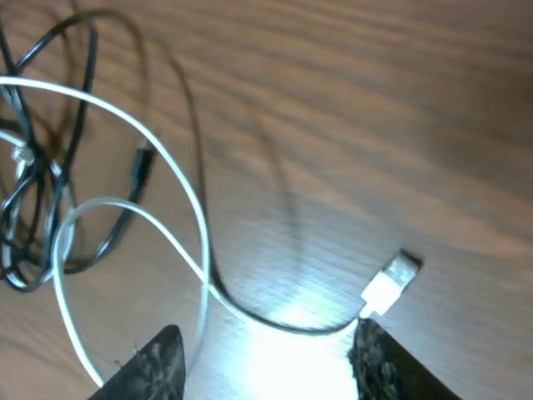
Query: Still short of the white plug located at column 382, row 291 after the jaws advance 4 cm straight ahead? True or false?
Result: true
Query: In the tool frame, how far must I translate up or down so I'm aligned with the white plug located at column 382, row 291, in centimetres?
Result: 3.8 down
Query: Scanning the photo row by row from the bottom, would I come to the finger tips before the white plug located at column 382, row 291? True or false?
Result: true
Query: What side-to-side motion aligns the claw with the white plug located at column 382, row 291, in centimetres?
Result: 5.8 right
